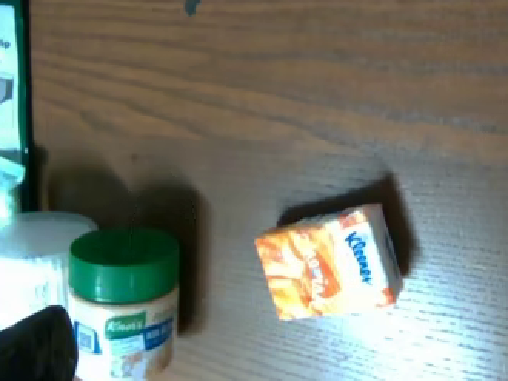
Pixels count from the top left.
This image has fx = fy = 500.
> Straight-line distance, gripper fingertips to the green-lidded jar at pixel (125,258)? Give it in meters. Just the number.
0.234
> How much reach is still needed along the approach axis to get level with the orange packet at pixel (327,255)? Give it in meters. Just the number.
0.151
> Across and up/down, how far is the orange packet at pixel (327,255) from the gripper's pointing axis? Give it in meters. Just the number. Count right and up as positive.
[0.003, -0.081]
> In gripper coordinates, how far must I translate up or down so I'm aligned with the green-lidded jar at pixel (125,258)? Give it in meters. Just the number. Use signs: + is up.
-0.101
